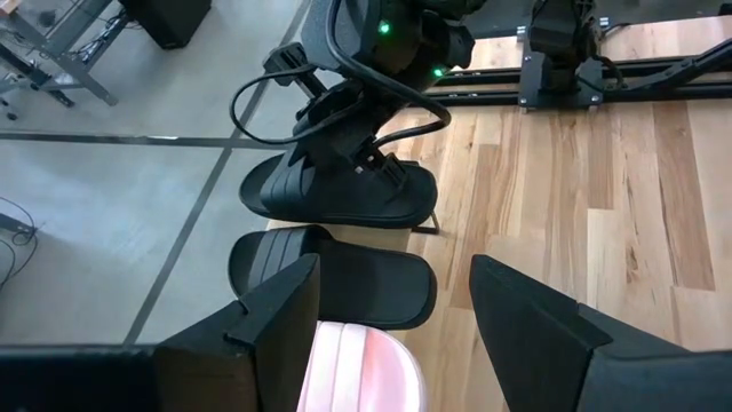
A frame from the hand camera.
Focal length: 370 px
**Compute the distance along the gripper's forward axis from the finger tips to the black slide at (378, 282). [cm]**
Roughly 24 cm.

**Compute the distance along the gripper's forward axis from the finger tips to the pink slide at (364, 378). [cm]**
Roughly 16 cm.

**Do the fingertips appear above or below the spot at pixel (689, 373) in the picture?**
Above.

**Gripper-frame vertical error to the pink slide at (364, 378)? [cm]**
19 cm down.

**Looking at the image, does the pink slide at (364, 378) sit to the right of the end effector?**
no

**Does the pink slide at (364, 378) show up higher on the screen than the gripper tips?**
No.

